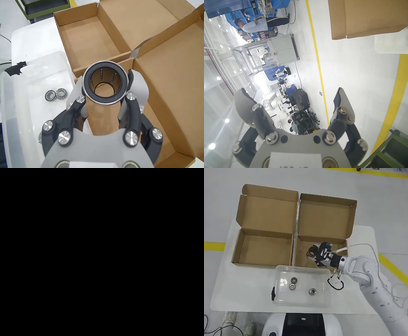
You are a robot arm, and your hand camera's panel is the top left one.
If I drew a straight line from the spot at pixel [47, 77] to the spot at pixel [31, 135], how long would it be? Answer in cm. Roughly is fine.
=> Straight line: 20 cm.
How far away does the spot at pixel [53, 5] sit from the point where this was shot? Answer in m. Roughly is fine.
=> I'd say 1.20 m.
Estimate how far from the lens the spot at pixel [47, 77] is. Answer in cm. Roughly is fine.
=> The camera is 34 cm from the spot at pixel [47, 77].
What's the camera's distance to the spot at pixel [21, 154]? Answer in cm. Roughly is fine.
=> Its depth is about 26 cm.
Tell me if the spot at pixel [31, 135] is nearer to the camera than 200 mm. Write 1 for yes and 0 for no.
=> 0
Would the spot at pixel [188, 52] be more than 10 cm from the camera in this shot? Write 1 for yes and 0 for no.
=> 1
